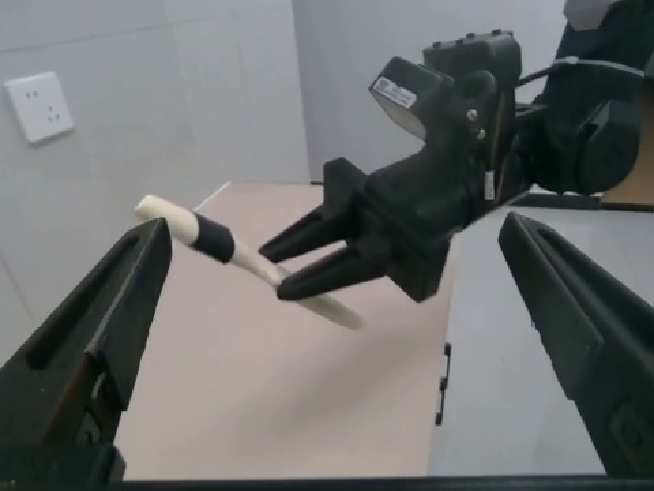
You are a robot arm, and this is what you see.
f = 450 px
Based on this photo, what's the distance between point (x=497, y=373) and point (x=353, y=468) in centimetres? roughly 116.7 centimetres
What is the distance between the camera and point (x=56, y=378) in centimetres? roughly 7.3 centimetres
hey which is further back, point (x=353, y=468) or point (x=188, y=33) point (x=188, y=33)
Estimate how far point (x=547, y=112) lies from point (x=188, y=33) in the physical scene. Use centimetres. roughly 85.7 centimetres
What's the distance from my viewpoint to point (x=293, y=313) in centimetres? roughly 70.7 centimetres
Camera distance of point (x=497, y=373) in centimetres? roughly 147.3 centimetres
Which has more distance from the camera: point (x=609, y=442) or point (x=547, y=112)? point (x=547, y=112)
